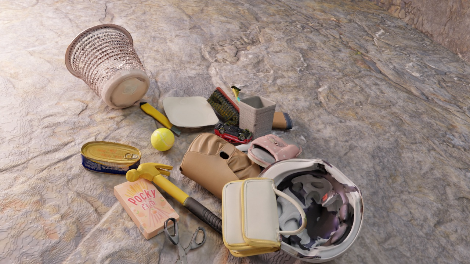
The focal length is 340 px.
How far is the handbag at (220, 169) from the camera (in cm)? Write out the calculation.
Edge pixels: (196, 137), (256, 177)
Real size across the line of sight ≈ 19.1 cm
Apparent size = sqrt((256 - 196)^2 + (177 - 137)^2) = 72 px
Distance from the camera = focal length * real size / apparent size = 340 * 19.1 / 72 = 90.2 cm
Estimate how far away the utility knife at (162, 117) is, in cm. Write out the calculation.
Edge pixels: (139, 102), (180, 133)
Real size across the line of sight ≈ 16.1 cm
Apparent size = sqrt((180 - 139)^2 + (133 - 102)^2) = 51 px
Distance from the camera = focal length * real size / apparent size = 340 * 16.1 / 51 = 107.3 cm
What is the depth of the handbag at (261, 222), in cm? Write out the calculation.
Edge pixels: (222, 218), (306, 218)
Real size across the line of sight ≈ 18.2 cm
Apparent size = 306 - 222 = 84 px
Distance from the camera = focal length * real size / apparent size = 340 * 18.2 / 84 = 73.7 cm
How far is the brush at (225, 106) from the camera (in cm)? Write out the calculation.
Edge pixels: (211, 94), (239, 125)
Real size across the line of sight ≈ 14.0 cm
Apparent size = sqrt((239 - 211)^2 + (125 - 94)^2) = 42 px
Distance from the camera = focal length * real size / apparent size = 340 * 14.0 / 42 = 113.3 cm
